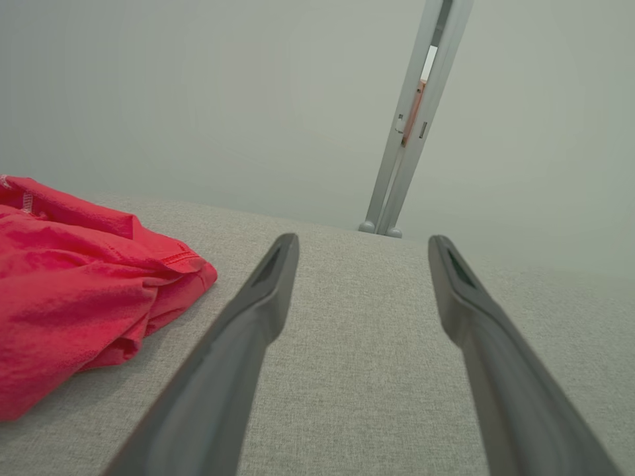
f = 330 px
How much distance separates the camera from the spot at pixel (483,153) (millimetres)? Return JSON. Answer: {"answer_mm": 682}
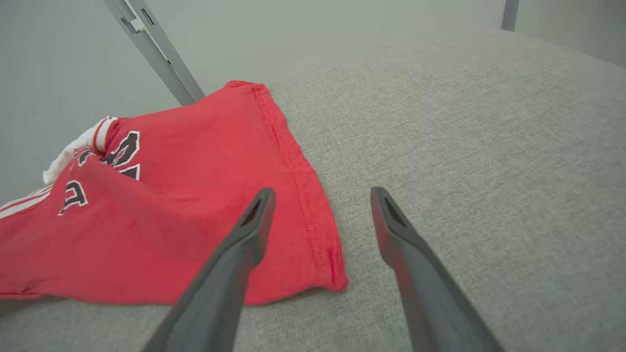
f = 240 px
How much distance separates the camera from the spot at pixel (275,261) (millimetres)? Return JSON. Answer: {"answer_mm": 141}
